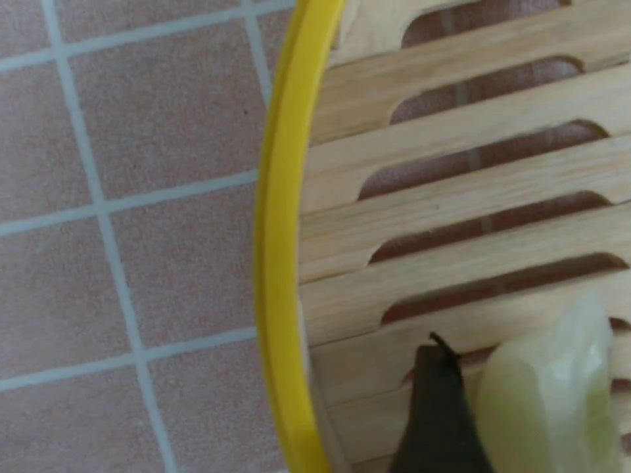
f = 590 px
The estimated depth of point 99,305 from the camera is 0.162 meters.
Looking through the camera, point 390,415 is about 0.140 meters away.
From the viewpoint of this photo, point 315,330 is 0.139 meters away.
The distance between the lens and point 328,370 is 0.139 meters.
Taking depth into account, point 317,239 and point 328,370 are 0.031 meters apart.
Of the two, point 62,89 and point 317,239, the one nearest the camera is point 317,239.
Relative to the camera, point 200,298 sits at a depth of 0.162 meters.
